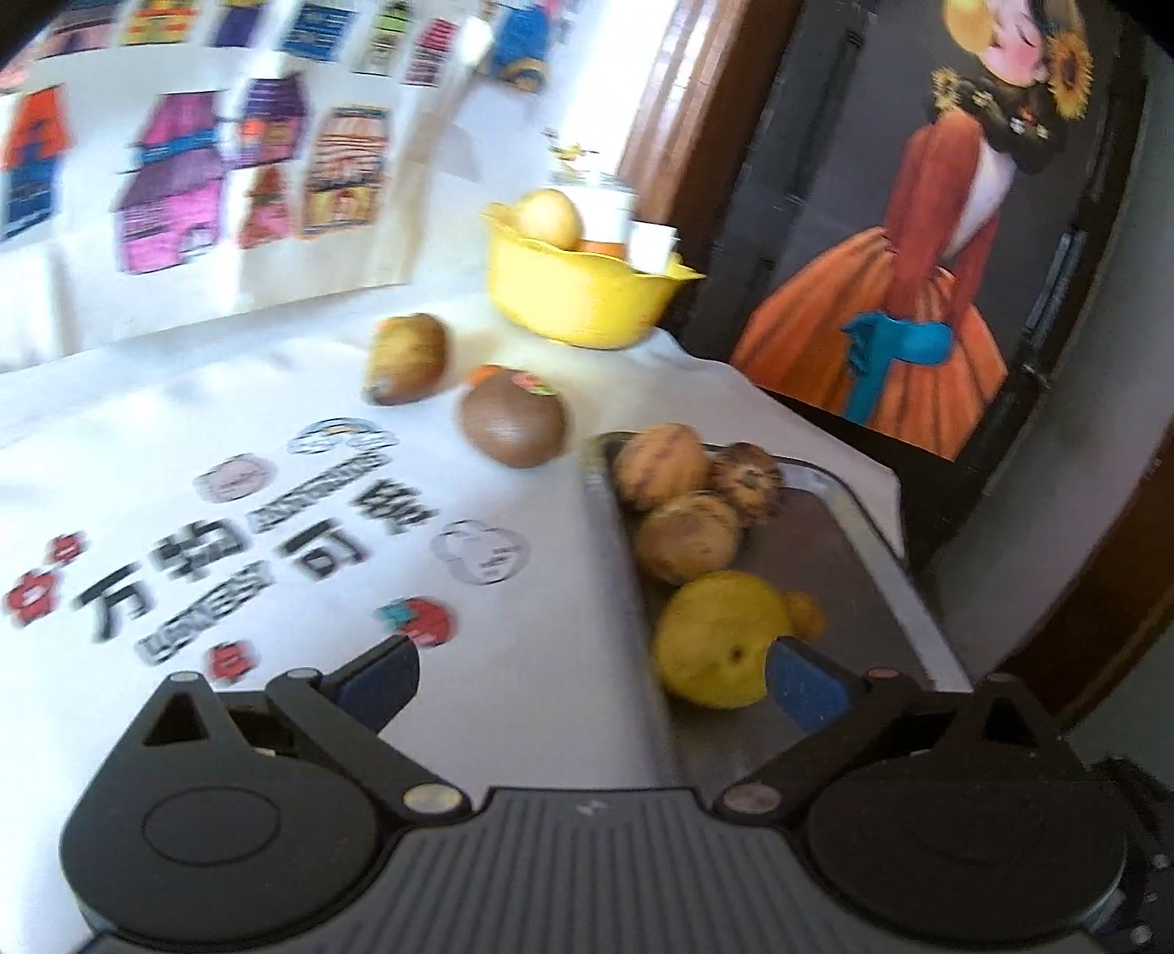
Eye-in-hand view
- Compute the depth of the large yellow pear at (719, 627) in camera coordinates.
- I'd estimate 7.3 in.
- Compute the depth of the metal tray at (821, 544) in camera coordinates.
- I'd estimate 13.1 in.
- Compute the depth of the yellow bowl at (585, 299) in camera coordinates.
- I'd estimate 17.2 in.
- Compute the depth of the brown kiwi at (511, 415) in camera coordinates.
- I'd estimate 11.3 in.
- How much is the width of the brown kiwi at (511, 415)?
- About 2.4 in.
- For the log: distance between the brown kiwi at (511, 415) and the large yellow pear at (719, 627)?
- The distance is about 6.4 in.
